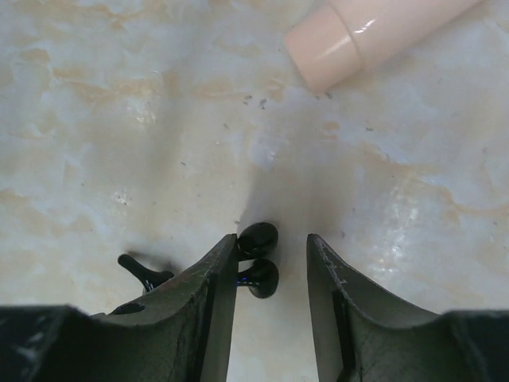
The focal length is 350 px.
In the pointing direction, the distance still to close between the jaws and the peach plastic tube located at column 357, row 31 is 3.4 centimeters.
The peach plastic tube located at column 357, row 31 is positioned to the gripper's right.
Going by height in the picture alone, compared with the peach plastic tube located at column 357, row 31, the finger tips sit lower.
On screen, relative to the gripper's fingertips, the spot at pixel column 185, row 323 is lower.
